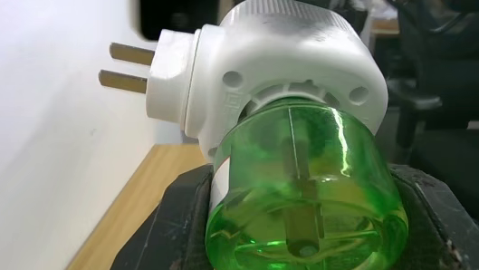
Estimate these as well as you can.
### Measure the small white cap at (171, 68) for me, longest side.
Probably 2.7 cm.

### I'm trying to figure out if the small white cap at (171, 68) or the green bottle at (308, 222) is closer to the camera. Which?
the green bottle

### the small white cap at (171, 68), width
1.1 cm, roughly.

